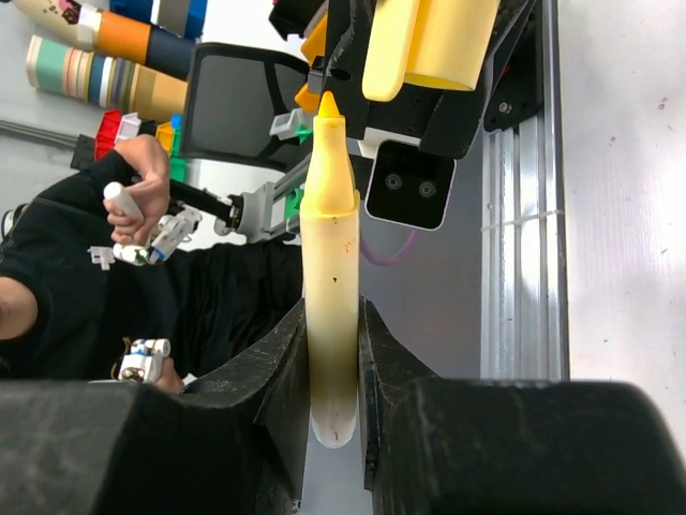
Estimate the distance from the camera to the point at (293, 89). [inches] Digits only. 58.3
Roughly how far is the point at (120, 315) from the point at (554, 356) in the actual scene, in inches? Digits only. 35.3
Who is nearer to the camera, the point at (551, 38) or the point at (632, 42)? point at (632, 42)
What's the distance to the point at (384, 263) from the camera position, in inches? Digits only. 24.5
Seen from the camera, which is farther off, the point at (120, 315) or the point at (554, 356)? point at (120, 315)
